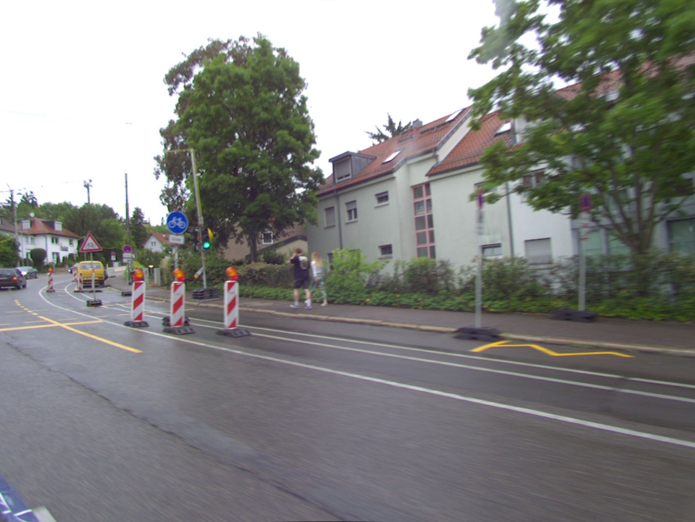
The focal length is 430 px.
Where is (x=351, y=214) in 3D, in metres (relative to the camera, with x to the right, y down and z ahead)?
(0.21, -2.57, 24.61)

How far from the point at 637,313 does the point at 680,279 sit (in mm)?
999

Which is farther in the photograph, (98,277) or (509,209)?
(98,277)

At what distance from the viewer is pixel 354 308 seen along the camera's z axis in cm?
1319

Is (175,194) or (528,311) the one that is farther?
(175,194)

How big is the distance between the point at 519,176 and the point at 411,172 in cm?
1207

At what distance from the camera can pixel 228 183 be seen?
1782 cm

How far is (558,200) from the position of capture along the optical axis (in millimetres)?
11580

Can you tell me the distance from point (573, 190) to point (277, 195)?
15.7m

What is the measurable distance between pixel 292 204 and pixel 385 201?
17.4 ft

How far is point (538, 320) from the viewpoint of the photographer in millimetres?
9775

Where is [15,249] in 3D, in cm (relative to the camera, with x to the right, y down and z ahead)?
(-4583, -160, 5806)

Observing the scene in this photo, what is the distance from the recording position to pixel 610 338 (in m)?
7.62

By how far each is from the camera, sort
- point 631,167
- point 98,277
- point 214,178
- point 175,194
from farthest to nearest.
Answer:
point 98,277, point 175,194, point 214,178, point 631,167

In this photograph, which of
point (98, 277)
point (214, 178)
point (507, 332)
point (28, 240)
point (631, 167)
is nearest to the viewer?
point (507, 332)

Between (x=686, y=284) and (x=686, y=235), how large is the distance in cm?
662

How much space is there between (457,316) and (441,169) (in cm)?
1112

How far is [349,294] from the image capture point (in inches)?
559

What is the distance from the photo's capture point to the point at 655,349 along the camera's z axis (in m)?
6.95

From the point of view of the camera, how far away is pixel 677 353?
22.1 feet

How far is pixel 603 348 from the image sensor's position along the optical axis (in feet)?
24.2

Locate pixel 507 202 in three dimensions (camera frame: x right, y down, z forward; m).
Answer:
(6.62, -2.37, 18.29)

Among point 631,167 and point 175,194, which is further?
point 175,194
